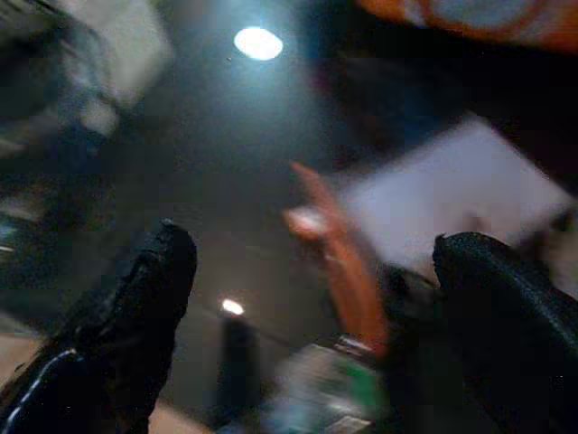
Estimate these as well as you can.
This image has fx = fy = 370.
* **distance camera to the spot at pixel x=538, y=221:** 135 millimetres
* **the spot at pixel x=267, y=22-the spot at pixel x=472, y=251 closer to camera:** The spot at pixel x=472, y=251
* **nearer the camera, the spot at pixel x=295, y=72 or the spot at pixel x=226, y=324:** The spot at pixel x=226, y=324
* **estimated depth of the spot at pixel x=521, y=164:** 149 millimetres
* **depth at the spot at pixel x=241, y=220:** 151 millimetres
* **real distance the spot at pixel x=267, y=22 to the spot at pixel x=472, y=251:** 193 millimetres
